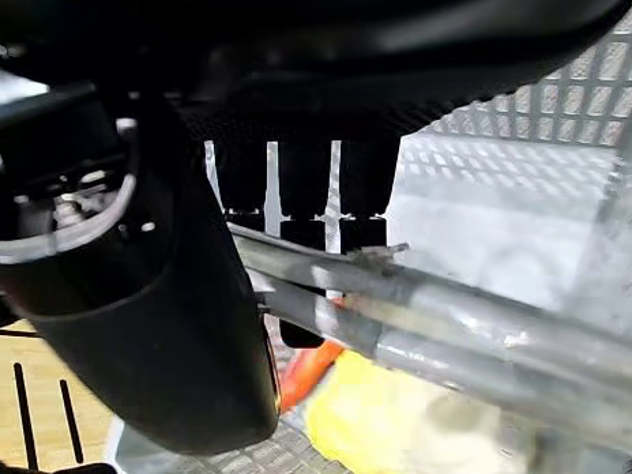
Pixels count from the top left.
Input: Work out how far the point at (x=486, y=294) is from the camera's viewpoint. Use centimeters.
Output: It's roughly 9.1 cm from the lens.
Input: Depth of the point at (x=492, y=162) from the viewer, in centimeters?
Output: I'd say 36.5 cm.
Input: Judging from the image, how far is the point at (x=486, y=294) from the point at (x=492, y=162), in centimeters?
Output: approx 30.4 cm
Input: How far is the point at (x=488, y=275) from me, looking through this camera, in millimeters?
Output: I'd say 355 mm.
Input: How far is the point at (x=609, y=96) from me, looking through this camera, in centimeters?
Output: 26.7 cm, roughly.
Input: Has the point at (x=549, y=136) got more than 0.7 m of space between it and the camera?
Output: no
